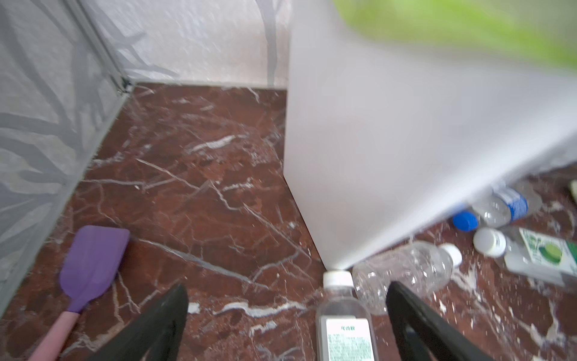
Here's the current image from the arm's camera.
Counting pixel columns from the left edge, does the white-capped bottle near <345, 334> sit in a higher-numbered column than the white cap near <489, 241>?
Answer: no
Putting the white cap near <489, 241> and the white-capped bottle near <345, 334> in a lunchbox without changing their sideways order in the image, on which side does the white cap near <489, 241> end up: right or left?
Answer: right
